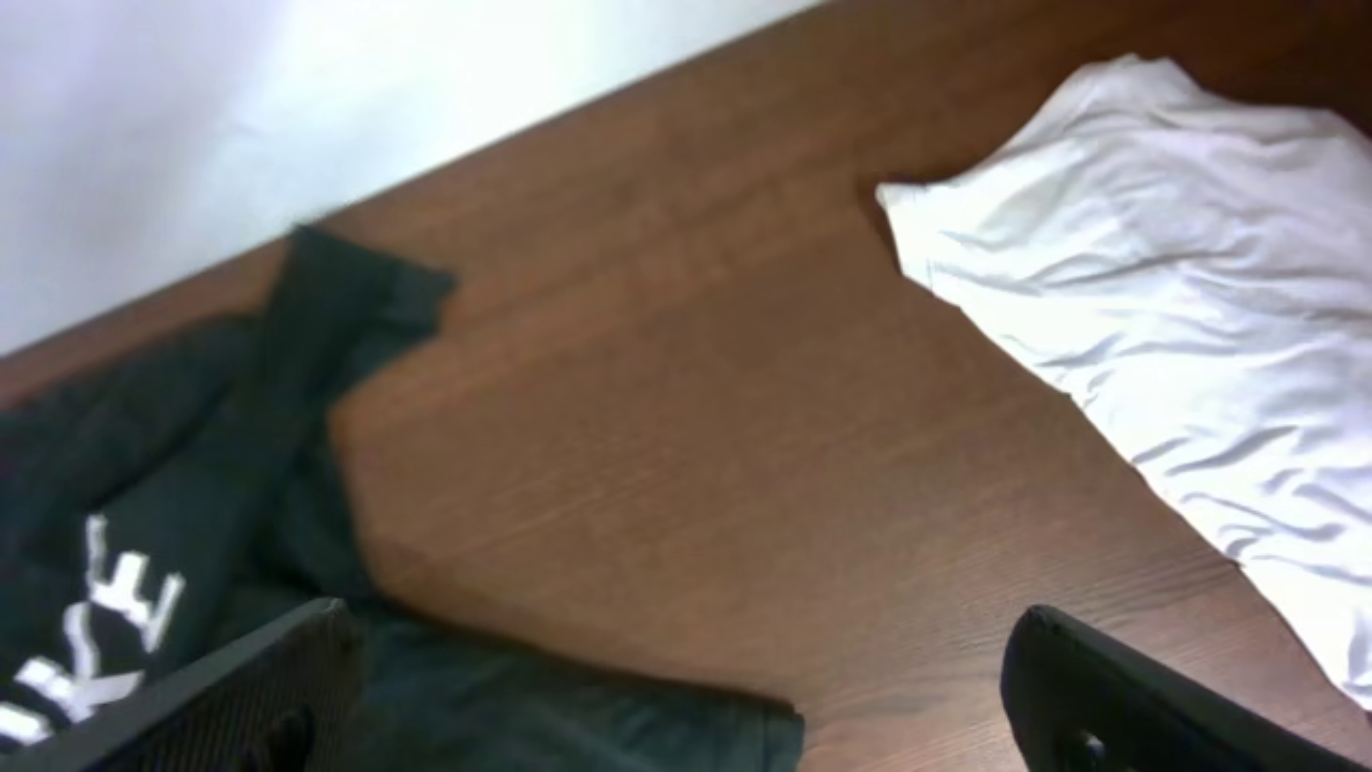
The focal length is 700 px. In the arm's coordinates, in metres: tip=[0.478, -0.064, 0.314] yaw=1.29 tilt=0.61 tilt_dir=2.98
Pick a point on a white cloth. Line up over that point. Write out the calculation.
White cloth: pixel (1156, 258)
Spot straight below the gripper: (726, 541)
Error right in the picture ≈ 0.257 m
Error up in the picture ≈ 0.168 m
Picture right, in the arm's axes = (cos(yaw), sin(yaw)) = (cos(1.29), sin(1.29)) = (0.277, 0.961)
Picture up, in the arm's axes = (-sin(yaw), cos(yaw)) = (-0.961, 0.277)
Move = error right × picture right + error up × picture up = 0.257 × (0.277, 0.961) + 0.168 × (-0.961, 0.277) = (-0.090, 0.294) m
New position = tip + move = (0.478, -0.064) + (-0.090, 0.294) = (0.388, 0.230) m
Length of the move = √((-0.090)² + 0.294²) = 0.307 m
Already lined up (within 0.02 m)? 0.307 ≥ 0.02, so no
